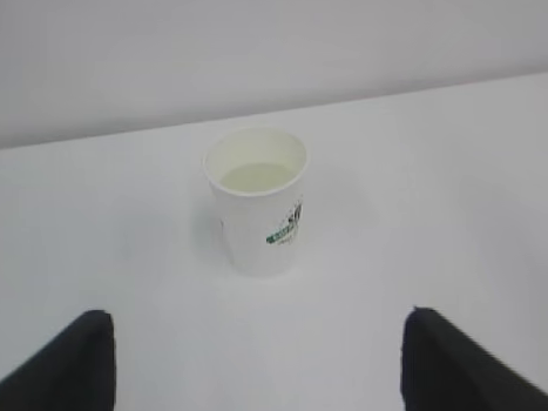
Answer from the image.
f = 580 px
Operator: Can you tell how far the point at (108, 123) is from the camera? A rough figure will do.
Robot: 68 centimetres.
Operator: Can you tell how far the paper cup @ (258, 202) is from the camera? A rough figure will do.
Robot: 42 centimetres.
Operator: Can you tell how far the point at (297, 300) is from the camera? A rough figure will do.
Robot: 49 centimetres.
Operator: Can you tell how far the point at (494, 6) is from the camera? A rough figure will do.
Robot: 66 centimetres.
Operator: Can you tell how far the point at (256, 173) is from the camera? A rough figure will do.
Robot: 48 centimetres.
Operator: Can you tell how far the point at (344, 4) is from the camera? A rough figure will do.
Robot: 62 centimetres.
